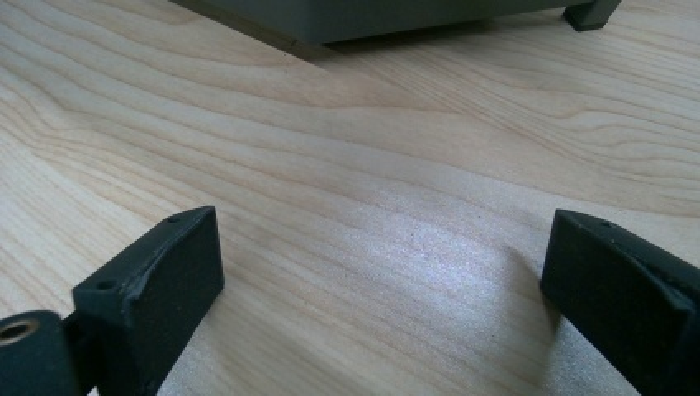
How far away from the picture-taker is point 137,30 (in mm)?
88

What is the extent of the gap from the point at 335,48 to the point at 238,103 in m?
0.027

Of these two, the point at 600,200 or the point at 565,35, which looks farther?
the point at 565,35

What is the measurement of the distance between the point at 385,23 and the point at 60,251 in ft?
0.248

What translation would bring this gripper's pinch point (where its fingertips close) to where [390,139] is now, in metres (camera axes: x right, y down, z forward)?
(0.000, -0.019, -0.038)

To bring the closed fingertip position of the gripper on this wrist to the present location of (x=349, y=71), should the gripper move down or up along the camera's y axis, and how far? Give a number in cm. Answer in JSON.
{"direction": "up", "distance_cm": 3.6}

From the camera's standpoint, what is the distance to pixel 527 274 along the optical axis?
0.201 feet

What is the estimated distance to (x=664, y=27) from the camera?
0.303ft

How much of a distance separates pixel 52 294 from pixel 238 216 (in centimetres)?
3.2

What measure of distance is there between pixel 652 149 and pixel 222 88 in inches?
3.65

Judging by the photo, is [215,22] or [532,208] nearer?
[532,208]

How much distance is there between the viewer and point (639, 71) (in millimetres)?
85

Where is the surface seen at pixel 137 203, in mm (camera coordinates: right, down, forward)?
(-39, 1, 66)

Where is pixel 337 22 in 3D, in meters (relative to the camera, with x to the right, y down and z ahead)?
(-0.002, -0.036, 0.073)

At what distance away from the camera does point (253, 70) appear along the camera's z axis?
8.2 centimetres

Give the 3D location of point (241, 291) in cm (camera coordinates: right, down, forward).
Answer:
(-1.8, 1.5, 5.9)

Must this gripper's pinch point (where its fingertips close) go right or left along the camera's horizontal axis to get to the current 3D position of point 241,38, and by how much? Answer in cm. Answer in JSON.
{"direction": "left", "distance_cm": 3.5}

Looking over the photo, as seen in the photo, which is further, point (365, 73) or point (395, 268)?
point (365, 73)

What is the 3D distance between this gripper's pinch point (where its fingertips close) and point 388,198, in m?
0.045

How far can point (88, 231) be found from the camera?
0.208 feet

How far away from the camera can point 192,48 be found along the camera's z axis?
8.6cm

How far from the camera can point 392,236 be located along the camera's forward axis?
0.210ft

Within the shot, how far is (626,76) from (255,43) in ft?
0.291

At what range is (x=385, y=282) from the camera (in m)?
0.060

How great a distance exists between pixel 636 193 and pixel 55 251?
0.107 m
